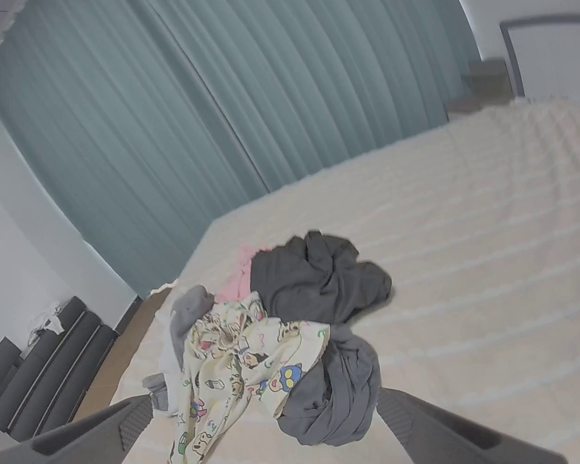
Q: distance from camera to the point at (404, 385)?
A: 26.4 centimetres
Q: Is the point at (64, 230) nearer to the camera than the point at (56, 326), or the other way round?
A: The point at (56, 326)
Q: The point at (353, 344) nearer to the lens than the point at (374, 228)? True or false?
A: True
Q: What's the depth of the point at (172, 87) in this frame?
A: 130.7 centimetres
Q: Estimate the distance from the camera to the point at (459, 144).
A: 82.3 centimetres
